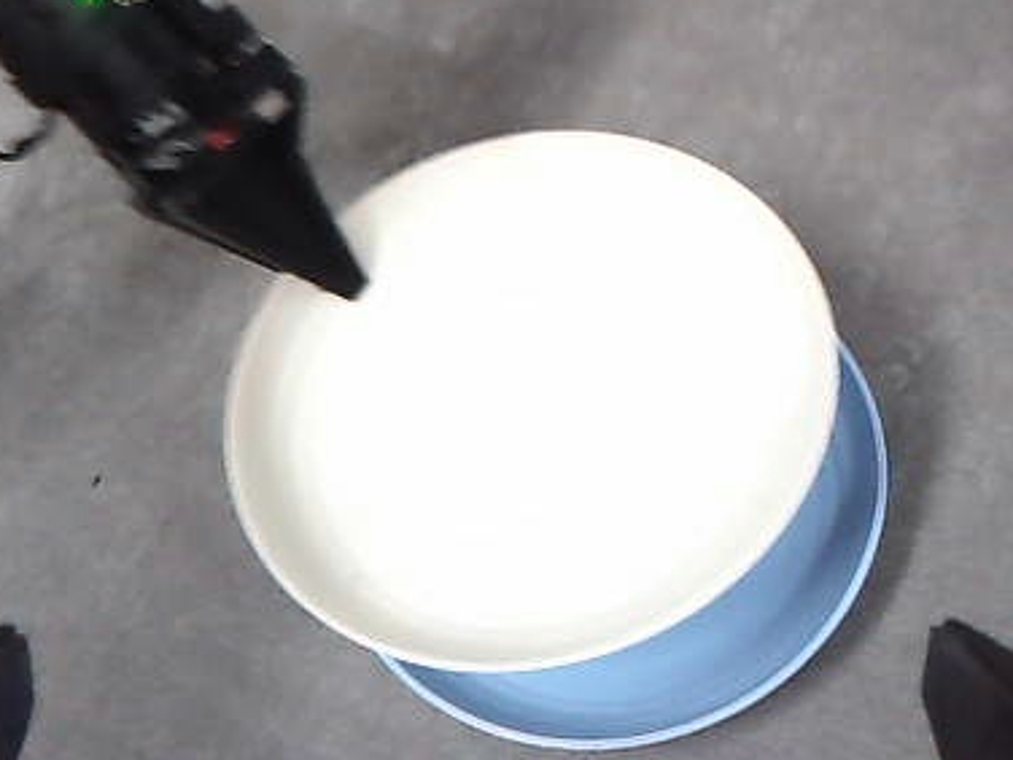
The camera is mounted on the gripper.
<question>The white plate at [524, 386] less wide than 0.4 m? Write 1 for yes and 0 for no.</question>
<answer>1</answer>
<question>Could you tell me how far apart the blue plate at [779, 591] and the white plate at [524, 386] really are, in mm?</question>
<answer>Close to 110 mm.</answer>
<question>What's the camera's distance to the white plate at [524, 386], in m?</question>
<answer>I'd say 0.419 m.</answer>
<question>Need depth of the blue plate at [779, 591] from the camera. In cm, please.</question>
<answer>That's 40.9 cm.</answer>
